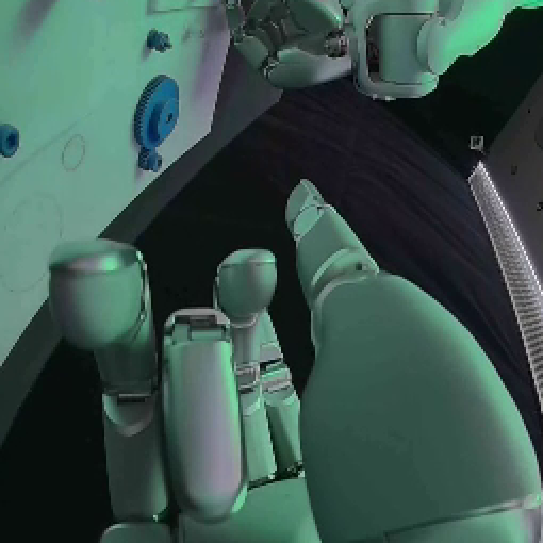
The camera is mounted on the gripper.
Q: Need to know how much deeper the spot at pixel x=499, y=241 is than the spot at pixel x=535, y=258.
A: 0.40m
Q: whats closer to the camera the spot at pixel x=452, y=79 or the spot at pixel x=429, y=267
A: The spot at pixel x=429, y=267
Q: If I'm looking through this camera, how far away is the spot at pixel x=337, y=109?
A: 1.80m
Q: I'd like to know the distance between the spot at pixel x=429, y=267 and the spot at pixel x=452, y=79.
A: 1.80m
Q: Tell me: the spot at pixel x=522, y=305 or the spot at pixel x=105, y=94, which is nearer the camera?
A: The spot at pixel x=105, y=94
Q: If you measured straight from the spot at pixel x=535, y=258 to the spot at pixel x=105, y=94 with a ruler, what would you get?
A: 2.21m
Q: How far are the spot at pixel x=337, y=109 and the spot at pixel x=499, y=241 from each other?
A: 1.49m
